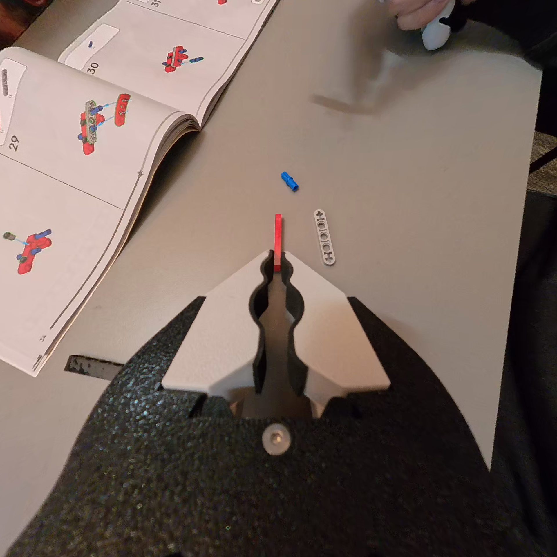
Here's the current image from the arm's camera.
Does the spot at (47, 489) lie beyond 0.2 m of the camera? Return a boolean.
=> False
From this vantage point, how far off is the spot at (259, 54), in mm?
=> 199 mm.
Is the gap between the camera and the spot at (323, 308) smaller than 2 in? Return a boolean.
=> False
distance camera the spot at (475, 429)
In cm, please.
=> 13.1 cm.
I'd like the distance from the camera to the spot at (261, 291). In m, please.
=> 0.102 m.
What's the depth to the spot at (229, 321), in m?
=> 0.085 m.
